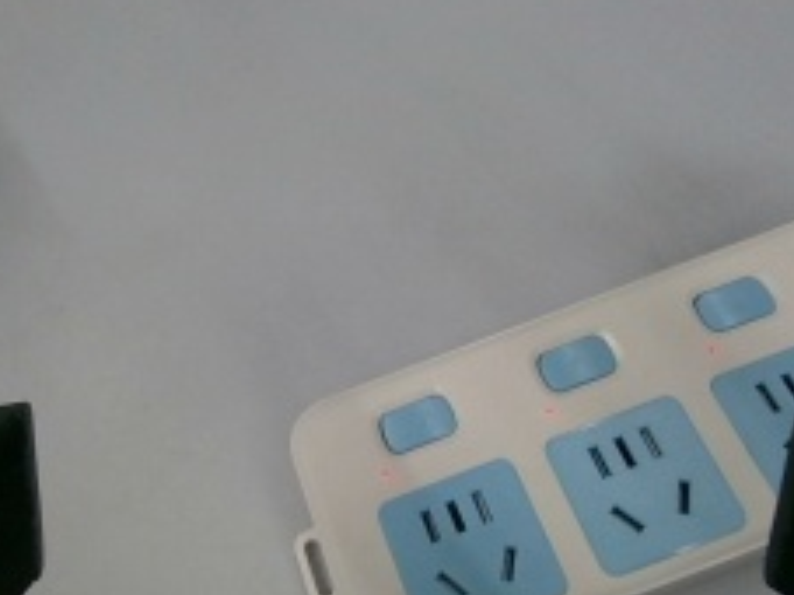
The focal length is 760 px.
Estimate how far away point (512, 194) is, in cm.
24.5
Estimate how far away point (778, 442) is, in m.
0.17
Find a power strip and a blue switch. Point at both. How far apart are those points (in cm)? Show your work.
Power strip: pixel (540, 477), depth ≈ 17.7 cm
Blue switch: pixel (736, 306), depth ≈ 18.6 cm
Gap across the image ≈ 6.5 cm
Depth gap = 18.6 - 17.7 = 0.9 cm
Straight-line distance = sqrt(gap across the image^2 + depth gap^2) = sqrt(6.5^2 + 0.9^2) = 6.6 cm
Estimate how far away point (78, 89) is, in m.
0.30
